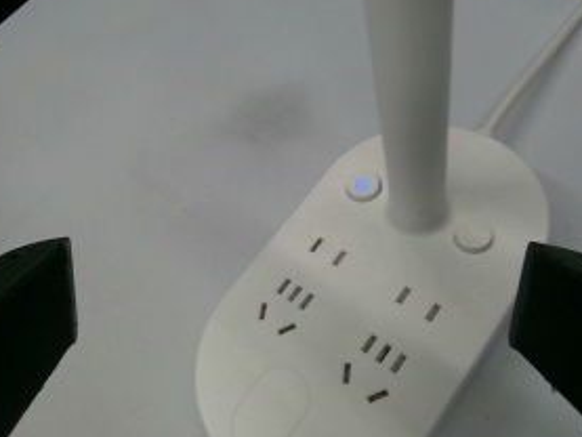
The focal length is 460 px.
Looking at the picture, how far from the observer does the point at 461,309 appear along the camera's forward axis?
180 mm

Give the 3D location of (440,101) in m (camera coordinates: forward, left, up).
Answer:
(0.142, -0.044, 0.035)

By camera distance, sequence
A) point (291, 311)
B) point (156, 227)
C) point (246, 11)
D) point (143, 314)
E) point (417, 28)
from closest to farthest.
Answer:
point (417, 28) < point (291, 311) < point (143, 314) < point (156, 227) < point (246, 11)

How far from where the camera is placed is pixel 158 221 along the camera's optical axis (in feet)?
0.913

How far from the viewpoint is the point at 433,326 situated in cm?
17.9

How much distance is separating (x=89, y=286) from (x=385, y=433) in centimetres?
18.9

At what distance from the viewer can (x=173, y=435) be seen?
209 millimetres

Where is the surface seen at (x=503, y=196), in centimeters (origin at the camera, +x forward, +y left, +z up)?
(20.1, -8.8, 0.9)

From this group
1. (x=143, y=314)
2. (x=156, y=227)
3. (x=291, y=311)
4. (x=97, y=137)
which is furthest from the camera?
(x=97, y=137)

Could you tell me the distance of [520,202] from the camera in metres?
0.198

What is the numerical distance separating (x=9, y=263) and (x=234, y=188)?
20.2 centimetres

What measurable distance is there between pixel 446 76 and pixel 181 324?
0.174 meters

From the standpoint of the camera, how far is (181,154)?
30.4 centimetres

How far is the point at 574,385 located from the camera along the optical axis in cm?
8.6

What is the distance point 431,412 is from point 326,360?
0.134ft

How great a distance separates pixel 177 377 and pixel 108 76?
27.1cm

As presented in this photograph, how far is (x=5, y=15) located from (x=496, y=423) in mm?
657

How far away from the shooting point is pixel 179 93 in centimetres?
33.8

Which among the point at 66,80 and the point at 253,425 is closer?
the point at 253,425

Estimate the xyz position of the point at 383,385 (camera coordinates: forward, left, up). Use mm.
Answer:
(172, -34, -62)

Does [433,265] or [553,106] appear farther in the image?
[553,106]

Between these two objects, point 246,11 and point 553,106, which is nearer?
point 553,106

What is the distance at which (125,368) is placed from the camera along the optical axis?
23.3 cm
